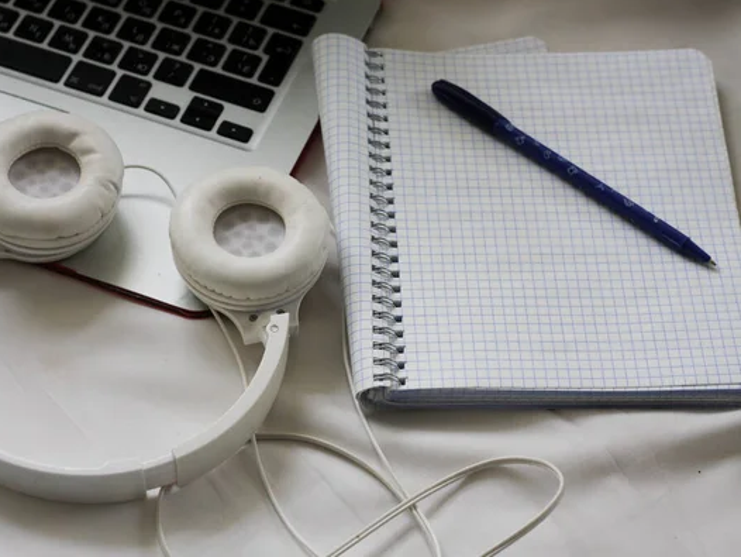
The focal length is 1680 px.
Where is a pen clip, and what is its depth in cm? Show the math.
Location: (466, 105)
Edge pixels: (433, 83), (496, 121)
Size in the image = √((496 − 433)² + (121 − 83)²) = 74 px
True size ≈ 3.2 cm
Distance = focal length × true size / size in the image = 1680 × 3.2 / 74 = 72.6 cm
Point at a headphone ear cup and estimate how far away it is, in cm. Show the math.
Location: (248, 271)
Edge pixels: (169, 236), (326, 243)
Size in the image = √((326 − 169)² + (243 − 236)²) = 157 px
True size ≈ 6.2 cm
Distance = focal length × true size / size in the image = 1680 × 6.2 / 157 = 66.3 cm
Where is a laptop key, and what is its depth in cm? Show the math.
Location: (231, 90)
Edge pixels: (193, 79), (271, 102)
Size in the image = √((271 − 193)² + (102 − 79)²) = 81 px
True size ≈ 3.5 cm
Distance = focal length × true size / size in the image = 1680 × 3.5 / 81 = 72.6 cm
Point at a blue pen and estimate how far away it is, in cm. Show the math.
Location: (565, 169)
Edge pixels: (433, 85), (714, 265)
Size in the image = √((714 − 433)² + (265 − 85)²) = 334 px
True size ≈ 14.2 cm
Distance = focal length × true size / size in the image = 1680 × 14.2 / 334 = 71.4 cm
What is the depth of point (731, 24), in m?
0.779
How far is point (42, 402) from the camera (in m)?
0.664
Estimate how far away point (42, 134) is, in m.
0.687
